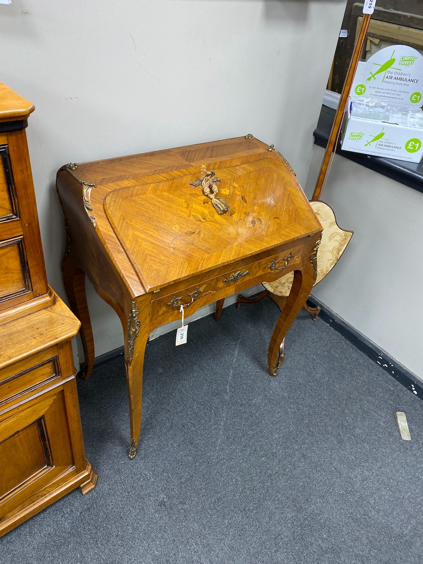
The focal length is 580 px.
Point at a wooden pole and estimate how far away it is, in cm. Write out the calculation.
Location: (341, 106)
Edge pixels: (315, 198), (369, 13)
Apparent span = √((369 − 315)² + (198 − 13)²) = 193 px
Actual span ≈ 77.2 cm
Depth = focal length × actual span ÷ apparent span = 580 × 77.2 ÷ 193 = 232.0 cm
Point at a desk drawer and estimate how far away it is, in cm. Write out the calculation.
Location: (221, 284)
Edge pixels: (151, 312), (302, 252)
Apparent span = √((302 − 151)² + (312 − 252)²) = 162 px
Actual span ≈ 54.6 cm
Depth = focal length × actual span ÷ apparent span = 580 × 54.6 ÷ 162 = 195.5 cm
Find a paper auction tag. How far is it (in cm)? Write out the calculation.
Location: (181, 331)
Edge pixels: (180, 344), (183, 306)
Apparent span = √((183 − 180)² + (344 − 306)²) = 38 px
Actual span ≈ 12.8 cm
Depth = focal length × actual span ÷ apparent span = 580 × 12.8 ÷ 38 = 195.4 cm
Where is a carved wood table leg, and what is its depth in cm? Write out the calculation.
Location: (136, 364)
Edge pixels: (131, 459), (138, 297)
Apparent span = √((138 − 131)² + (459 − 297)²) = 162 px
Actual span ≈ 51.0 cm
Depth = focal length × actual span ÷ apparent span = 580 × 51.0 ÷ 162 = 182.6 cm
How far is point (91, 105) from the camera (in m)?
1.901
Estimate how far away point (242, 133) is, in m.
2.384
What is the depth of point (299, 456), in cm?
225.7
